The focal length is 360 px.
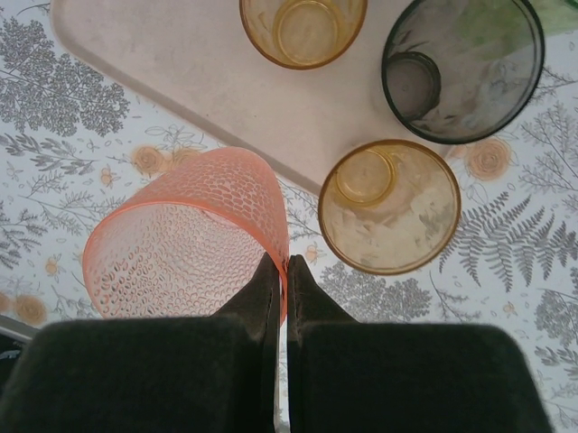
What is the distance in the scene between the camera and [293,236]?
36.7 cm

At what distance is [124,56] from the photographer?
0.334 metres

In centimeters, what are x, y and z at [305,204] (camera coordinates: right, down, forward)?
(1.5, -1.1, 35.8)

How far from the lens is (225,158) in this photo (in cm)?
16.7

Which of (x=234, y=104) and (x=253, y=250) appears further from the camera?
(x=234, y=104)

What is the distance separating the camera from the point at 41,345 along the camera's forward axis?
0.034m

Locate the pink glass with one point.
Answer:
[180, 239]

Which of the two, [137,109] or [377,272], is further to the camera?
[137,109]

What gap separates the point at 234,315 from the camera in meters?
0.082

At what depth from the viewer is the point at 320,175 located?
13.62 inches

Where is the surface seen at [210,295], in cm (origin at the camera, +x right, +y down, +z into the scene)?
(-3.8, 3.8, 16.8)

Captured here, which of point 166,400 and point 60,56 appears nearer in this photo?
point 166,400

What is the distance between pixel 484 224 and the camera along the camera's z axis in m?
0.348

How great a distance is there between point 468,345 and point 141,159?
37.5cm

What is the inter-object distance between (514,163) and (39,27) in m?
0.470

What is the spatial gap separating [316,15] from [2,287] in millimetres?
459

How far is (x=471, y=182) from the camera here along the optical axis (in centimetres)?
33.9

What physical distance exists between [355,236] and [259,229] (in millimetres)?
115
